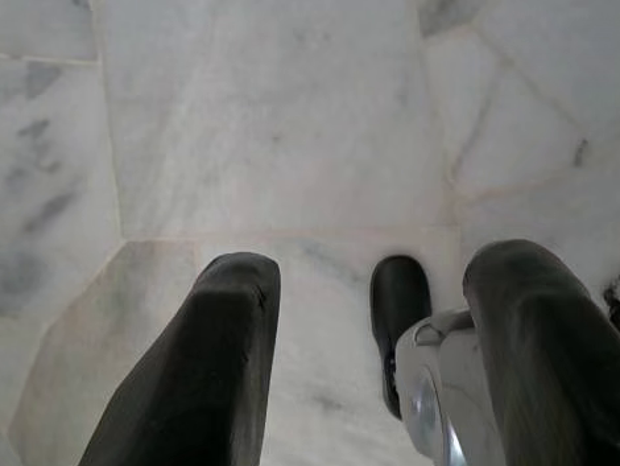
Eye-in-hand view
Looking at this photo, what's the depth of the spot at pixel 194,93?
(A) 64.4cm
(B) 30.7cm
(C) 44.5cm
A
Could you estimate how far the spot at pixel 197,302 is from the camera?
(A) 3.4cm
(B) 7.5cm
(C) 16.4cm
B
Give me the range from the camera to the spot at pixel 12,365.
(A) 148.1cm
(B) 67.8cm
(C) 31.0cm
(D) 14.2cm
B
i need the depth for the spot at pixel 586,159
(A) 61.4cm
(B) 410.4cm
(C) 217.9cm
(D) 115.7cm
A
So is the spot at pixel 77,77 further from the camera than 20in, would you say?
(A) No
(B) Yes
B
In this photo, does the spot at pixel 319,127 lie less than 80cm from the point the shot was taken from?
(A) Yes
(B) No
A
